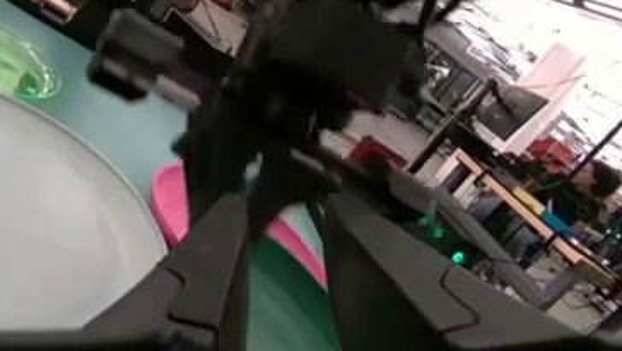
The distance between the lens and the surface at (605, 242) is 3.763 m.
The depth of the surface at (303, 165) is 0.271 m.
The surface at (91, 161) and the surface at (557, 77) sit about 4.804 m from each other.
